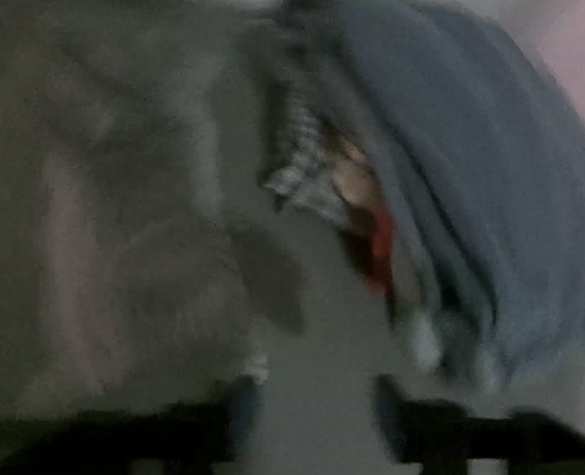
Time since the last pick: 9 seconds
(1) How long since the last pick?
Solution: 9 seconds
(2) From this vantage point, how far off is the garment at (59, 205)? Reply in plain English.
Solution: Its depth is about 8.7in.
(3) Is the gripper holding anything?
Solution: Nothing can be seen between the dark gripper fingers at the bottom edge.
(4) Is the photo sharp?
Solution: No, it's blurry.
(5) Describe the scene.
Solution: This is a dim, blurry view with a large blue-grey fabric heap on the right and brownish-grey, fabric-like material on the left. Between them is a plain grey surface, with a checkered piece and a small red item by the blue-grey fabric. Dark gripper fingers show along the bottom edge.
